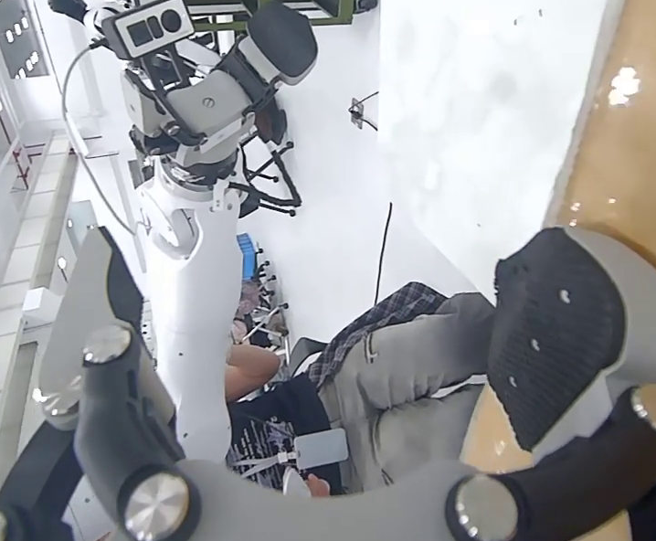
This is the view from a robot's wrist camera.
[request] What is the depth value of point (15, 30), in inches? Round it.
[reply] About 209in.
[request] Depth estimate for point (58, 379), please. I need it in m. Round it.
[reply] It's about 0.09m away.
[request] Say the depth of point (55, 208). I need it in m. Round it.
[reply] Looks like 5.85m.
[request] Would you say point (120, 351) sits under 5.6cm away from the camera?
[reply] no
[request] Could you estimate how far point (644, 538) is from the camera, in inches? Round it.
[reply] Looks like 3in.
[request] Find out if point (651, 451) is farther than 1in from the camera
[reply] yes
